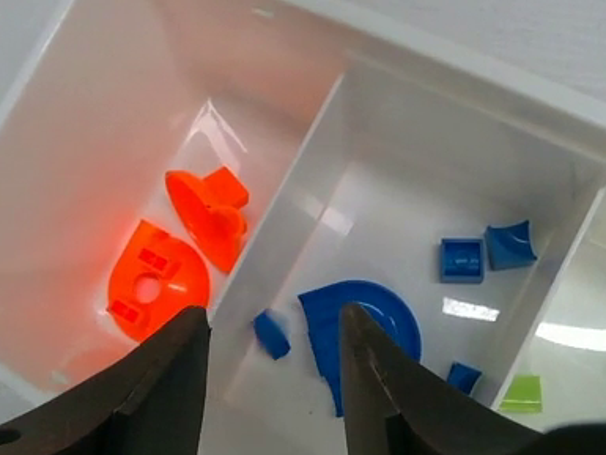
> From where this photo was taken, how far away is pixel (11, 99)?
Approximately 19.5 cm
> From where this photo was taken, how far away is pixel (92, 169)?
Approximately 23.7 cm
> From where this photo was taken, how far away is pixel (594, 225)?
Approximately 21.3 cm
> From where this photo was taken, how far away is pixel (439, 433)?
Approximately 7.3 cm
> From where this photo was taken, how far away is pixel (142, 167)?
Approximately 26.4 cm
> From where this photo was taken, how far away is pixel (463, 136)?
Approximately 20.1 cm
